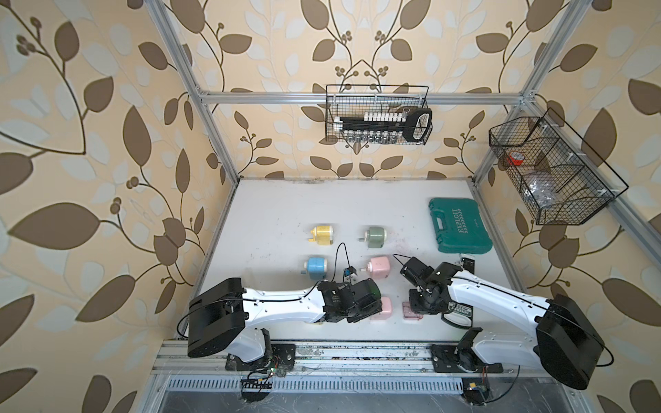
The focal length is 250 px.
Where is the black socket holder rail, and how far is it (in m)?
(415, 123), 0.844 m
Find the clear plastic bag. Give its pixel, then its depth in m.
(535, 190), 0.714 m
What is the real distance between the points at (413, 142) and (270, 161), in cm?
65.5
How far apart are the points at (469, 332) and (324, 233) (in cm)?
54.3
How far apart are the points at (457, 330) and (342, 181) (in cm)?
76.5
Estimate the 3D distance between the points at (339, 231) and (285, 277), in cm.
27.6
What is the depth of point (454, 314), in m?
0.828
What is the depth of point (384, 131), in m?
0.870
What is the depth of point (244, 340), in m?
0.537
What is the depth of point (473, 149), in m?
1.120
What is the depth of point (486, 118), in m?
1.010
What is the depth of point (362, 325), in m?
0.820
